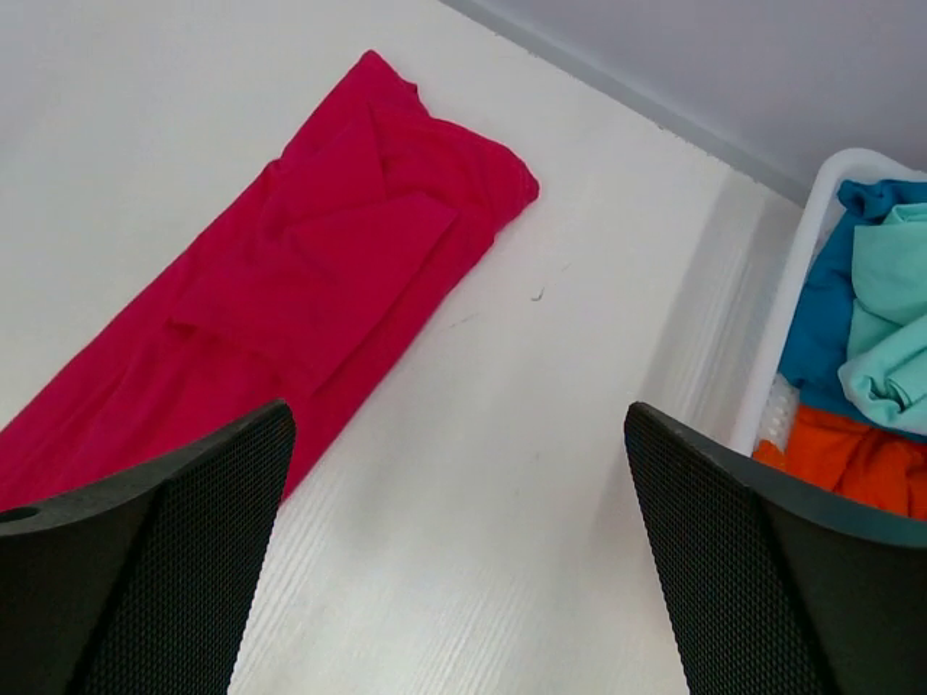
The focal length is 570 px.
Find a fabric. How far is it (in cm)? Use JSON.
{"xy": [866, 464], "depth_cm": 40.7}
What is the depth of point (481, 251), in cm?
41.9
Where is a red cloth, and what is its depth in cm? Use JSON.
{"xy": [300, 296], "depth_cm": 38.0}
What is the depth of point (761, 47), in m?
0.422
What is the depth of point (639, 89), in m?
0.497
